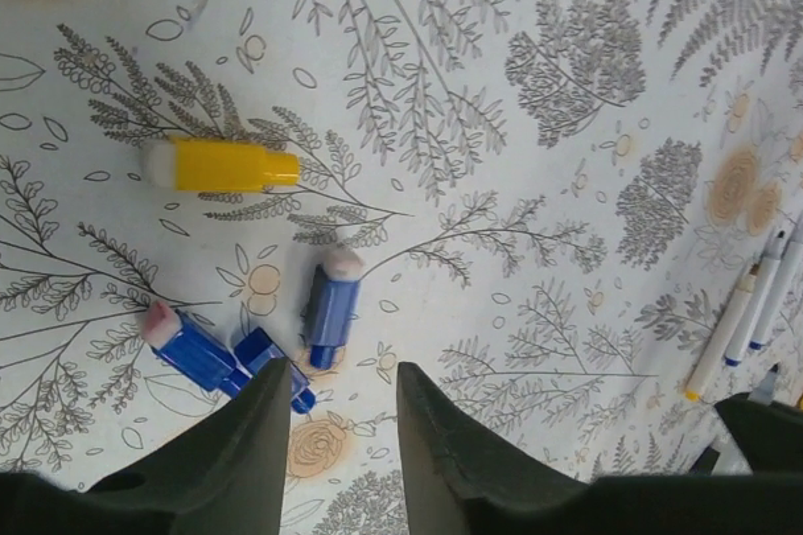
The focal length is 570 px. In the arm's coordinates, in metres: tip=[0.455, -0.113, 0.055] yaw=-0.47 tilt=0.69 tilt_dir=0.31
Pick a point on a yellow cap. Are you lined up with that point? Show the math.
Yellow cap: at (222, 164)
Going straight down, the gripper lands at: (277, 310)
Offset right in the picture ≈ -0.018 m
Offset up in the picture ≈ 0.050 m
Picture right, in the arm's axes = (cos(yaw), sin(yaw)) = (cos(-0.47), sin(-0.47)) = (0.892, -0.453)
Picture up, in the arm's axes = (-sin(yaw), cos(yaw)) = (0.453, 0.892)
Move = offset right × picture right + offset up × picture up = -0.018 × (0.892, -0.453) + 0.050 × (0.453, 0.892) = (0.007, 0.053) m
Goal = tip + move = (0.455, -0.113) + (0.007, 0.053) = (0.462, -0.060) m
Length of the move = √(0.007² + 0.053²) = 0.053 m
Lined up (within 0.02 m)? 0.053 ≥ 0.02, so no
